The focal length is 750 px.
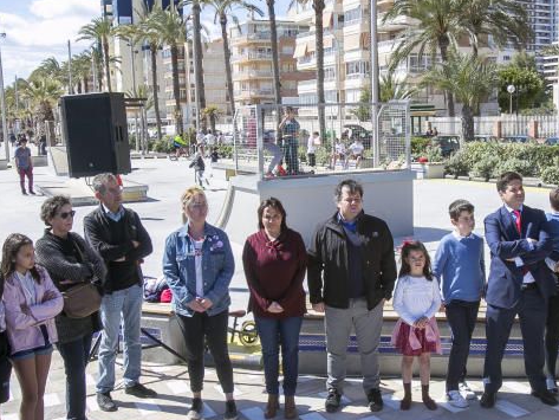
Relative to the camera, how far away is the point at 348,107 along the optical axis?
14.6 metres

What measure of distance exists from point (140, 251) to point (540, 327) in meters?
3.34

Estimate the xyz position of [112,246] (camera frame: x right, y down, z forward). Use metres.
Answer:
(-1.35, 0.30, 6.21)

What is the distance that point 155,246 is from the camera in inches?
544

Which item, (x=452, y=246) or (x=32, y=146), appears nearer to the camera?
(x=452, y=246)

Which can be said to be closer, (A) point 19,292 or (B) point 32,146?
(A) point 19,292

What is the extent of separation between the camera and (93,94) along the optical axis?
884cm

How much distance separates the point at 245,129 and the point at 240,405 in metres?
9.22

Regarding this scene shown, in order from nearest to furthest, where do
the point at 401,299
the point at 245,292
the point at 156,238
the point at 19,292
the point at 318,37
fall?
the point at 19,292, the point at 401,299, the point at 245,292, the point at 156,238, the point at 318,37

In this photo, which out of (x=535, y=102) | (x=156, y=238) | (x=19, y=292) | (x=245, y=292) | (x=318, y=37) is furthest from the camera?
(x=535, y=102)

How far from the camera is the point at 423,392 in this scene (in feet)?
19.2

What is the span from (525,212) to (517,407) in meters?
1.56

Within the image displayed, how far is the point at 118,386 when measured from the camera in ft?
21.7

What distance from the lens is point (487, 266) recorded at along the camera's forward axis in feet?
36.5

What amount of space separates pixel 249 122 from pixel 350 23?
5074 cm

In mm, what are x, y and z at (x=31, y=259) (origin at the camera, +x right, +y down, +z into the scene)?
(-1626, 333, 5061)

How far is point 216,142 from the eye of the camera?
40782 millimetres

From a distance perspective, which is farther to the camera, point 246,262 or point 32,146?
point 32,146

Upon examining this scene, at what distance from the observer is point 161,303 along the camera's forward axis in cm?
776

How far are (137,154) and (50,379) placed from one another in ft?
151

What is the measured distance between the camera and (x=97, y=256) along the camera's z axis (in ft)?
19.2

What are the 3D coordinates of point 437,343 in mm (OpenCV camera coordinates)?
(1279, 1078, 5897)

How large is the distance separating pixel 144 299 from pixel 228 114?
243ft
